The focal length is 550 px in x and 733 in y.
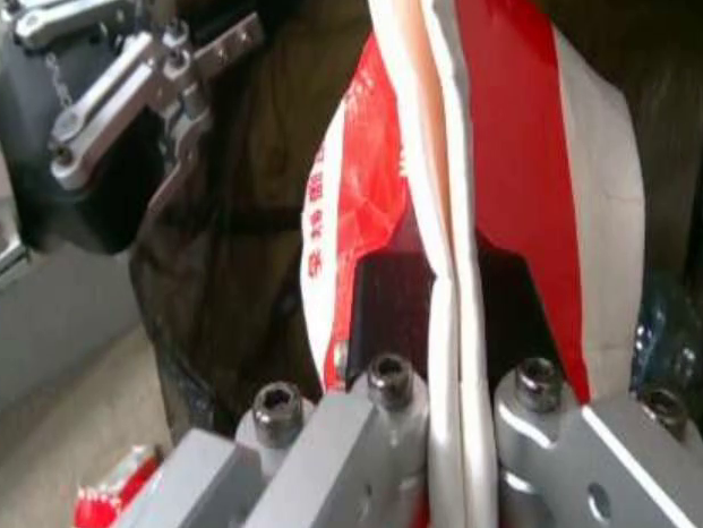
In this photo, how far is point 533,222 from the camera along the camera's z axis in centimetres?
13.8

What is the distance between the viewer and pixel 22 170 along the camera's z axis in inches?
9.47

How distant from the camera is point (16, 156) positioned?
0.240 metres

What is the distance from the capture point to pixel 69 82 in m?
0.241

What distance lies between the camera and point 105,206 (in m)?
0.250

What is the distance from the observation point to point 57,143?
23.5cm

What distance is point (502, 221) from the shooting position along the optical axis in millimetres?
135
